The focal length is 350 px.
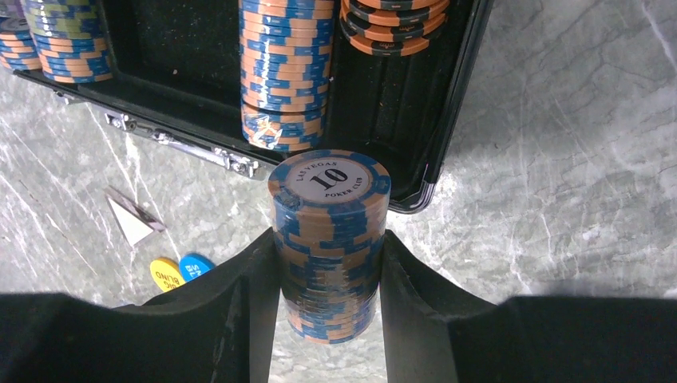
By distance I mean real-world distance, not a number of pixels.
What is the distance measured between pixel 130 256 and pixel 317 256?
34.2 centimetres

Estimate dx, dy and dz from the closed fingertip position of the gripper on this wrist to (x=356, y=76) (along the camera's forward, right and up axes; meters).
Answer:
(0.008, 0.011, 0.070)

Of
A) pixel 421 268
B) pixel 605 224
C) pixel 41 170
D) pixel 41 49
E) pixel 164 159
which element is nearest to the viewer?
pixel 421 268

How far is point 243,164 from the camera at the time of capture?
182 millimetres

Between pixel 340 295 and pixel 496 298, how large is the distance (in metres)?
0.12

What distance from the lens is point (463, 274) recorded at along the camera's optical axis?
0.20 metres

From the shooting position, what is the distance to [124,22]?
0.20 metres

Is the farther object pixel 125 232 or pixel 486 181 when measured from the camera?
pixel 125 232

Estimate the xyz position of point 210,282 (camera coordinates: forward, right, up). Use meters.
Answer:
(0.085, -0.033, -0.023)

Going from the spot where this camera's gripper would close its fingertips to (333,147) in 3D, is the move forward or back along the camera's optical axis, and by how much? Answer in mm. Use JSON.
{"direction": "forward", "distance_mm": 20}

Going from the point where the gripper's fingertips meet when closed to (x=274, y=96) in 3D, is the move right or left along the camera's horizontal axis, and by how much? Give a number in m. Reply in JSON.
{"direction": "left", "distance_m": 0.023}

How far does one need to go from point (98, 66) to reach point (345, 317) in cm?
20.0

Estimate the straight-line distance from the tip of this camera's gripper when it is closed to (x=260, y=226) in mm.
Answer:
121

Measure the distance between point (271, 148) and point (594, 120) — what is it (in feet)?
0.44

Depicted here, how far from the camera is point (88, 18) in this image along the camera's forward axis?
0.19 meters

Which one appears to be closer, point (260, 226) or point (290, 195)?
point (290, 195)

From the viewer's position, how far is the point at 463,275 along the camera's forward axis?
0.20m

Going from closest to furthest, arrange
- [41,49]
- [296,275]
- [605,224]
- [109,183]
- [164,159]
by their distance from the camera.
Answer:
[296,275]
[605,224]
[41,49]
[164,159]
[109,183]

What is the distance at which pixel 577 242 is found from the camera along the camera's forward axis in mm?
165

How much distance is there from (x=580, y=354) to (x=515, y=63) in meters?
0.14

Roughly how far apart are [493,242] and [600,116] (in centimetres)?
7.7

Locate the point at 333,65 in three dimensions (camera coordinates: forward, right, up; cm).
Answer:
(14.9, -0.5, 5.3)

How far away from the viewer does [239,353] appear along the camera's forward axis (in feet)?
0.28

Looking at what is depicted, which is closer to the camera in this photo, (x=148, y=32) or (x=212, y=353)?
(x=212, y=353)

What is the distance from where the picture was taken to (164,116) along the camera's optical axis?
0.18 m

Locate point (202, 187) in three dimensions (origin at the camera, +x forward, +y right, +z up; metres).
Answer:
(0.263, -0.108, 0.002)

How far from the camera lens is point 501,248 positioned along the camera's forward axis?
0.18m
